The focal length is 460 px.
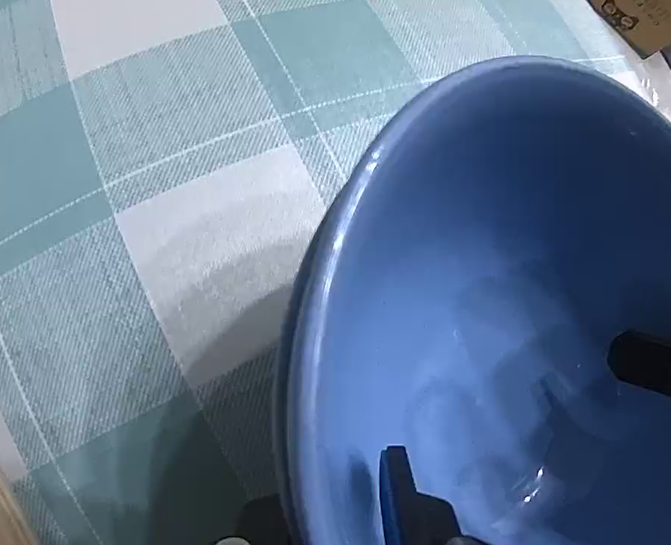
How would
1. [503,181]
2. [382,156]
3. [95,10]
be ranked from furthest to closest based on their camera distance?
[95,10], [503,181], [382,156]

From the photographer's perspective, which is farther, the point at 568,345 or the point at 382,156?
the point at 568,345

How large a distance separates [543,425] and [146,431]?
149mm

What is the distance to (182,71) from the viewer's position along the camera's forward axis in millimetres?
179

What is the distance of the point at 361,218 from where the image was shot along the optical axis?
70 millimetres

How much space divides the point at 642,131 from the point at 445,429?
0.376ft

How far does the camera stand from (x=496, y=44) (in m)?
0.23

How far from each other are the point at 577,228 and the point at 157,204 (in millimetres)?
153

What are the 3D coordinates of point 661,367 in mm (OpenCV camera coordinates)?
(112, 28, 126)

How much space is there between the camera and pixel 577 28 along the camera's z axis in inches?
10.28

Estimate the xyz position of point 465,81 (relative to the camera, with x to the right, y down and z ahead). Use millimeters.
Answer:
(25, -39, 83)

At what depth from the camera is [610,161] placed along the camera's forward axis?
122 millimetres

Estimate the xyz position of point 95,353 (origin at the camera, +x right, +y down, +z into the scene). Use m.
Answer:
(-0.087, 0.027, 0.148)

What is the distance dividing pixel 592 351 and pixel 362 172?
0.452 ft

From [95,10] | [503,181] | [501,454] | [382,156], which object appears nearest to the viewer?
[382,156]

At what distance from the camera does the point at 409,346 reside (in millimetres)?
135

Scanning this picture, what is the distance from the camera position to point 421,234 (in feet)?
0.41

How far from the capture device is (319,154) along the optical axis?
18.6 cm

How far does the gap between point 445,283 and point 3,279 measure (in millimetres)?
163

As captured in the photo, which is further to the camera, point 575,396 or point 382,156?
point 575,396

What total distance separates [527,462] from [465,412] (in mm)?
38

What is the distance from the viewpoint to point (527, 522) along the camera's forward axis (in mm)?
143

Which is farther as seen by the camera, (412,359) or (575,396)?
(575,396)
